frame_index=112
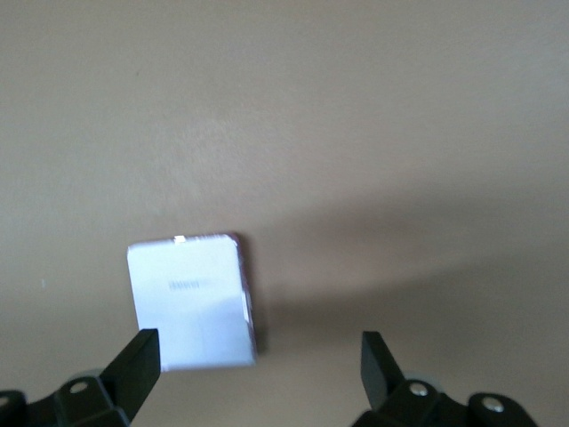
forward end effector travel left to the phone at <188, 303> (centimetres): 6.0
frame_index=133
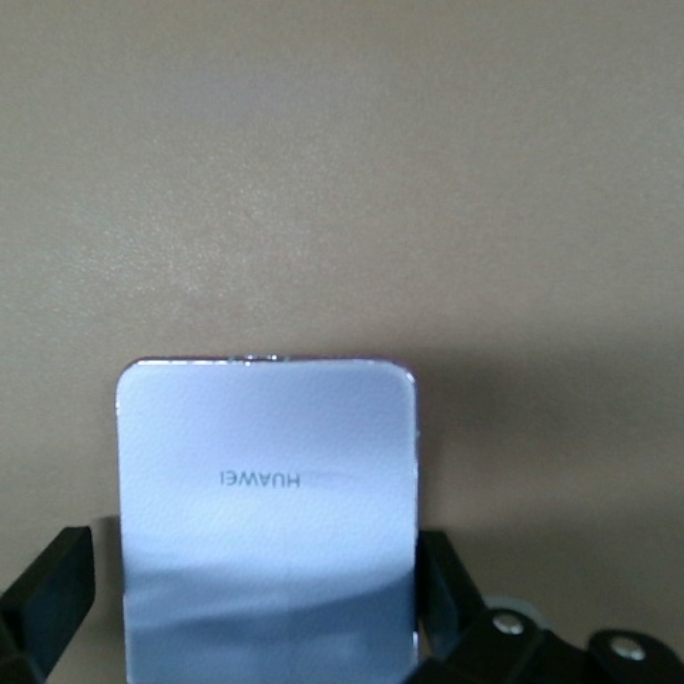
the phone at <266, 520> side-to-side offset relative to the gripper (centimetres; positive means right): 0.3
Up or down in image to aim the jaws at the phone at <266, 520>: up
